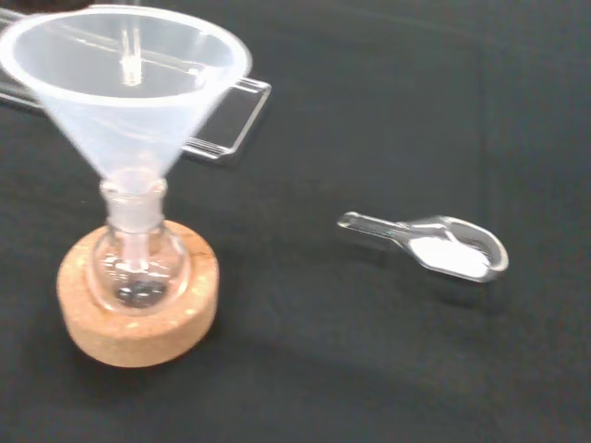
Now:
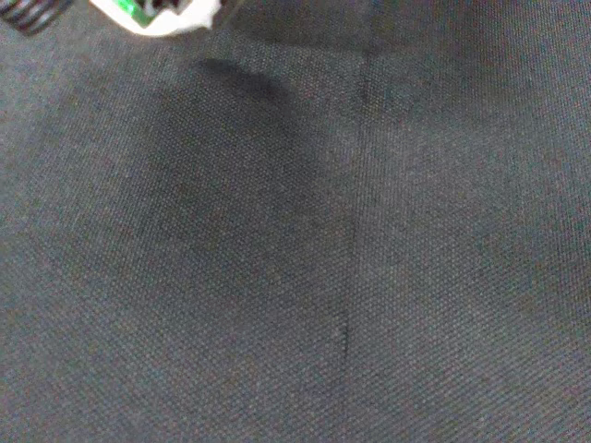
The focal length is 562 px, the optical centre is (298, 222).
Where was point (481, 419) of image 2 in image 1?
out of view
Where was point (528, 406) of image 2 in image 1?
out of view
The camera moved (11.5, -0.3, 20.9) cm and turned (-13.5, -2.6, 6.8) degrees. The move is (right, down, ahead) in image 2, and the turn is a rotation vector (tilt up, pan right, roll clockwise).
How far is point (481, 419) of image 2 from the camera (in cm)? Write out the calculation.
Same point in image 1: out of view, so can't triangulate
Depth by eye ~ 9.4 cm
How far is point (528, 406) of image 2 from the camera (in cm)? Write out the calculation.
Same point in image 1: out of view, so can't triangulate
Depth by eye ~ 9.5 cm
